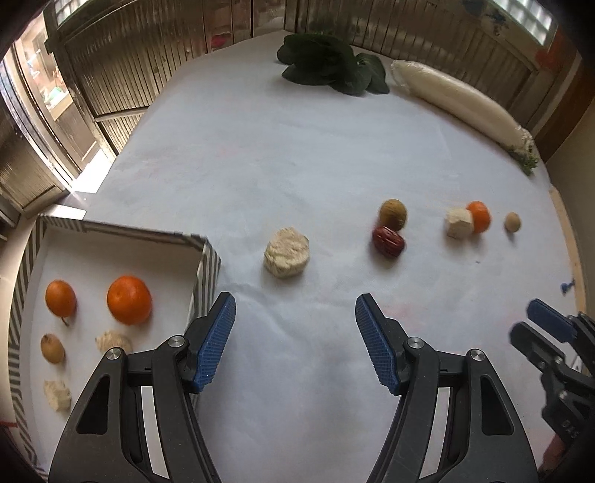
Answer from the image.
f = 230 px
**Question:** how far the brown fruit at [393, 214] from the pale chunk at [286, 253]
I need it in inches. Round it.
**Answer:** Approximately 3 in.

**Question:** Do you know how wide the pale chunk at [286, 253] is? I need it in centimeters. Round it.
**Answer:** 3 cm wide.

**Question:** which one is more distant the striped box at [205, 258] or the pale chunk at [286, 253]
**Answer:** The pale chunk is farther.

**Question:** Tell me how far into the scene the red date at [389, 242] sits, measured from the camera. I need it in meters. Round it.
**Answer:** It's 0.15 m away.

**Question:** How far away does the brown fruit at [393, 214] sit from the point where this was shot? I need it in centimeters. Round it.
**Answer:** Maybe 16 cm.

